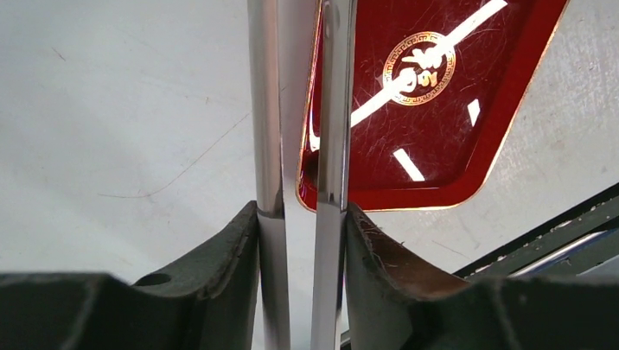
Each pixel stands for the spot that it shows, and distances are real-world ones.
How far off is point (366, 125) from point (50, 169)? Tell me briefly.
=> Straight line: 0.234 m.
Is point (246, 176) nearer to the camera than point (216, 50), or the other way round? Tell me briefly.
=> Point (216, 50) sits closer.
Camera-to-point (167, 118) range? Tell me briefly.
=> 0.257 m.
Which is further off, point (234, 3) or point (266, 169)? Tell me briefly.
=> Point (234, 3) is the farther one.
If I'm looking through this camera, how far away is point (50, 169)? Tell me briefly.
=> Maybe 0.263 m.
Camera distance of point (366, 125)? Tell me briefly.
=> I'd estimate 0.289 m.
